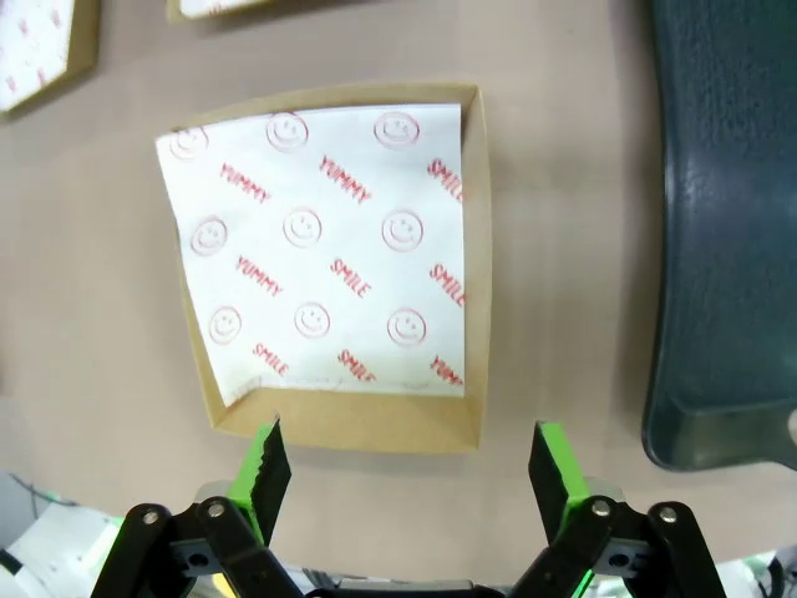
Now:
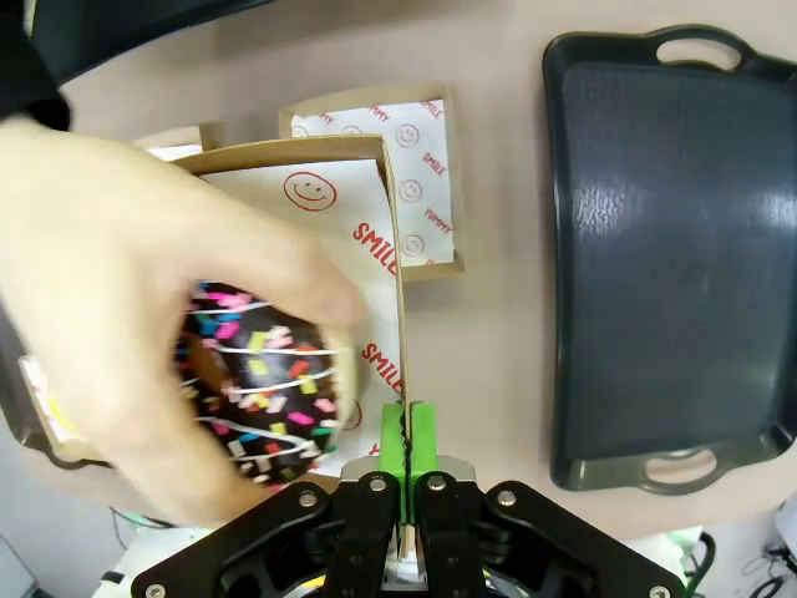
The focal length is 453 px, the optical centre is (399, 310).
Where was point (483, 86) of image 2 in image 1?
out of view
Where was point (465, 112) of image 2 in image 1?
out of view
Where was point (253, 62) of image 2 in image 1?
out of view
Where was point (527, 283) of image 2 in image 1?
[586, 27]
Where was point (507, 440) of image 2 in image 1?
[553, 361]
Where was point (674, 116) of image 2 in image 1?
out of view
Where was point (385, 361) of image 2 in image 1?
moved
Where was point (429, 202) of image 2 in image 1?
out of view
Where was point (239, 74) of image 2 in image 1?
out of view
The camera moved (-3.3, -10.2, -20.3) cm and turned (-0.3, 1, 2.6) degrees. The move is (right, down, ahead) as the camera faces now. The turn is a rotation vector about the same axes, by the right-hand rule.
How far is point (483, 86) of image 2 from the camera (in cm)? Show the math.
Match in image 1: out of view, so can't triangulate
Depth by eye ~ 31.6 cm
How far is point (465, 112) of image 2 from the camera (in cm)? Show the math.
Match in image 1: out of view, so can't triangulate
Depth by eye ~ 32.5 cm
